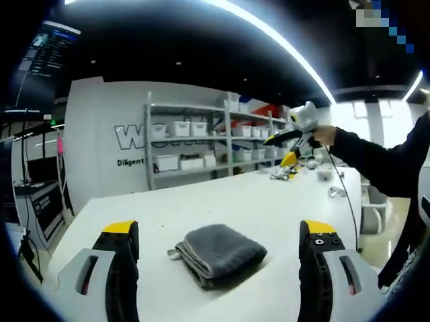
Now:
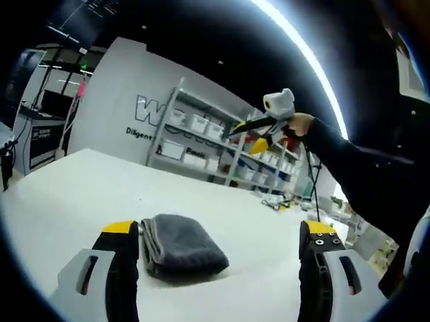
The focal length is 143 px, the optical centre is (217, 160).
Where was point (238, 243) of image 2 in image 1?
[266, 227]
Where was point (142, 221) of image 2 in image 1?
[176, 246]
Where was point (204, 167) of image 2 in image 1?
[203, 166]
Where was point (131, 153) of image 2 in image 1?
[131, 183]
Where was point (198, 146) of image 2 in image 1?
[190, 149]
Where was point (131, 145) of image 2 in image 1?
[127, 175]
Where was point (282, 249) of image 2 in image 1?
[307, 216]
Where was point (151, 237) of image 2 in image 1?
[191, 258]
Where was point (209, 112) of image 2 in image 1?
[187, 113]
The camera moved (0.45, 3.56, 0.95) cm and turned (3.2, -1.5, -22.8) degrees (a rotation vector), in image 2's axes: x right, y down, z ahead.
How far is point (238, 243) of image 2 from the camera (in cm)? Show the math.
Match in image 1: (266, 227)
Lens distortion: too large to triangulate
Estimated depth ~ 42.9 cm
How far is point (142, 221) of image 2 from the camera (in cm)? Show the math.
Match in image 1: (176, 246)
Lens distortion: too large to triangulate
Estimated depth ~ 30.3 cm
